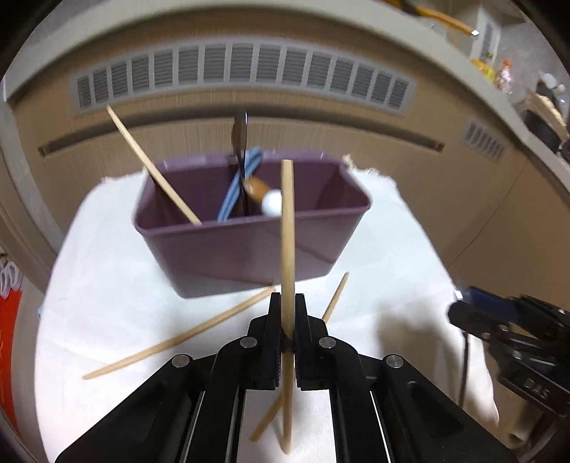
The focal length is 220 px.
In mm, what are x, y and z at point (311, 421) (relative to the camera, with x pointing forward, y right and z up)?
(142, 22, -157)

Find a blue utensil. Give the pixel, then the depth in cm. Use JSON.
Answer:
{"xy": [235, 188], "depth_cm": 18.6}

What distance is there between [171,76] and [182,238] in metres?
0.258

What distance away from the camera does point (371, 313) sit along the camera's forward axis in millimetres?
222

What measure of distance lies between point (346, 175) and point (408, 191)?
36.3 cm

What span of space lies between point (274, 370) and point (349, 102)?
0.367 meters

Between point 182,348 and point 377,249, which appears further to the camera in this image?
point 377,249

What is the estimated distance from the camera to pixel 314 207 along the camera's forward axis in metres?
0.255

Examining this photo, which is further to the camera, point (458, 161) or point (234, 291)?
point (458, 161)

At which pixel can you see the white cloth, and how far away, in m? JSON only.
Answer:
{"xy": [106, 285], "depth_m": 0.187}

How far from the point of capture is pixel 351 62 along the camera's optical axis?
23.8 cm

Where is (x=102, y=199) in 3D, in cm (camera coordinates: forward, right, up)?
(26.5, -30.4, 6.8)

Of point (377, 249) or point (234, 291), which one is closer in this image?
point (234, 291)

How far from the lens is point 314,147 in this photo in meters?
0.354

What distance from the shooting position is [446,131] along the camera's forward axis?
0.340 metres

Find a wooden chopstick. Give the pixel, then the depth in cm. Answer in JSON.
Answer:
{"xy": [287, 231], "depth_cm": 9.6}

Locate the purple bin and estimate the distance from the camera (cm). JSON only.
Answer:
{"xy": [249, 249], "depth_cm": 16.6}

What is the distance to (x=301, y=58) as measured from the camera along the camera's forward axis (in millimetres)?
230

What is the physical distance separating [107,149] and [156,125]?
107 millimetres

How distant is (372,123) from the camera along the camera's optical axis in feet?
1.082

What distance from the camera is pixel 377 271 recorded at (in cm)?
26.1

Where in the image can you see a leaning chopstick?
(150, 166)
